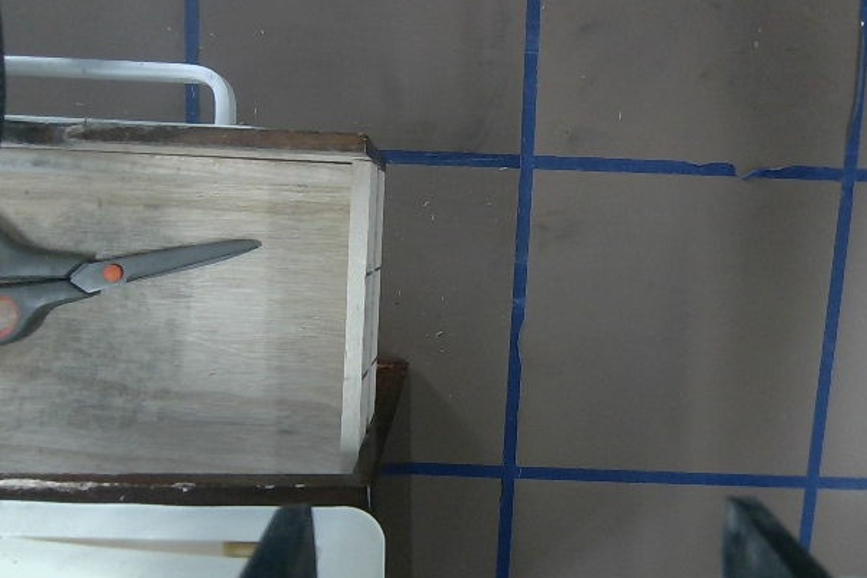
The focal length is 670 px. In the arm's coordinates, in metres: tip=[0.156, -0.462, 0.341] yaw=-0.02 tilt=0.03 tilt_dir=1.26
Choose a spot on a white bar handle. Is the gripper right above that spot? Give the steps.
White bar handle: pixel (20, 65)
Where the gripper would land: (479, 320)
Offset right in the picture ≈ -0.230 m
Offset up in the picture ≈ 0.157 m
Picture right, in the arm's axes = (cos(yaw), sin(yaw)) = (cos(-0.02), sin(-0.02)) = (1.000, -0.020)
Picture up, in the arm's axes = (-sin(yaw), cos(yaw)) = (0.020, 1.000)
Move = offset right × picture right + offset up × picture up = -0.230 × (1.000, -0.020) + 0.157 × (0.020, 1.000) = (-0.227, 0.162) m
Target = tip + move = (0.156, -0.462) + (-0.227, 0.162) = (-0.071, -0.300) m
Length of the move = √((-0.227)² + 0.162²) = 0.279 m
Lined up (within 0.02 m)? 0.279 ≥ 0.02, so no
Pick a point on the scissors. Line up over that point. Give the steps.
Scissors: pixel (39, 280)
Where the gripper would land: (479, 320)
Offset right in the picture ≈ -0.246 m
Offset up in the picture ≈ 0.047 m
Picture right, in the arm's axes = (cos(yaw), sin(yaw)) = (cos(-0.02), sin(-0.02)) = (1.000, -0.020)
Picture up, in the arm's axes = (-sin(yaw), cos(yaw)) = (0.020, 1.000)
Move = offset right × picture right + offset up × picture up = -0.246 × (1.000, -0.020) + 0.047 × (0.020, 1.000) = (-0.245, 0.052) m
Target = tip + move = (0.156, -0.462) + (-0.245, 0.052) = (-0.089, -0.410) m
Length of the move = √((-0.245)² + 0.052²) = 0.250 m
Lined up to begin with (within 0.02 m)? 0.250 ≥ 0.02, so no
